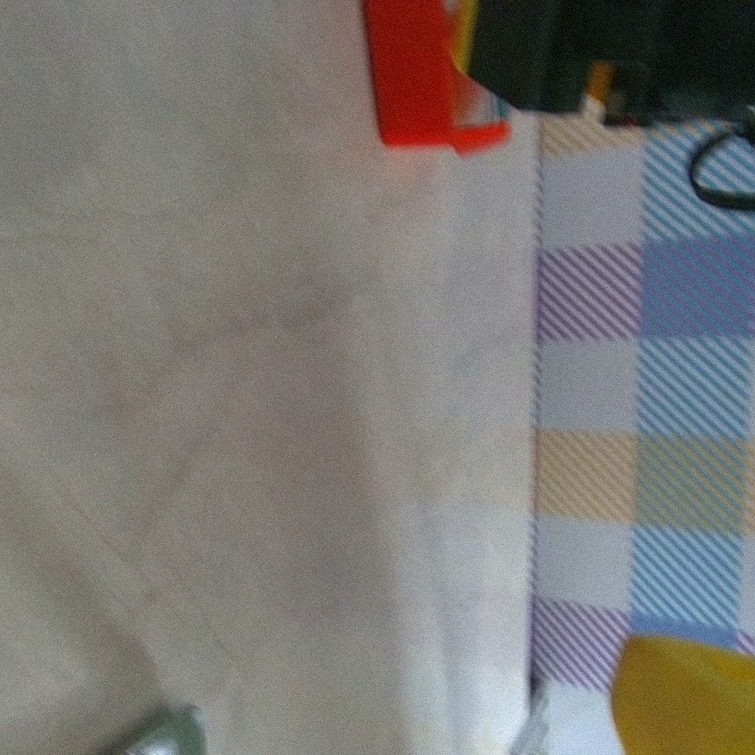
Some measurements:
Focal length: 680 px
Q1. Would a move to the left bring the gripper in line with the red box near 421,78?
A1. no

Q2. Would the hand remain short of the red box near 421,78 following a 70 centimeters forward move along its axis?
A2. no

